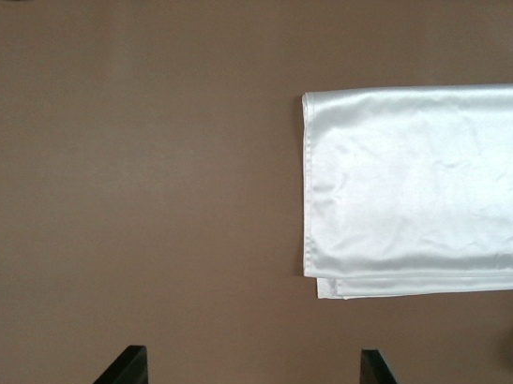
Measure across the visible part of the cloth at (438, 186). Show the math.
True size ~ 35.0 cm
Endpoints: (436, 87), (442, 291)
Size in pixels = sqrt((442 - 436)**2 + (291 - 87)**2) = 204 px
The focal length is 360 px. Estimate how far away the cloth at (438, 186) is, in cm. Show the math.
Depth = focal length * true size / size in pixels = 360 * 35.0 / 204 = 61.8 cm
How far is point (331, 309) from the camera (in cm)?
65.0
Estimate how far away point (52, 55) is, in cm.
59.9
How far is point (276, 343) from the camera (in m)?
0.657
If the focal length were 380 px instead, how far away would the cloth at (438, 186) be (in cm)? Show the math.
Depth = focal length * true size / size in pixels = 380 * 35.0 / 204 = 65.2 cm
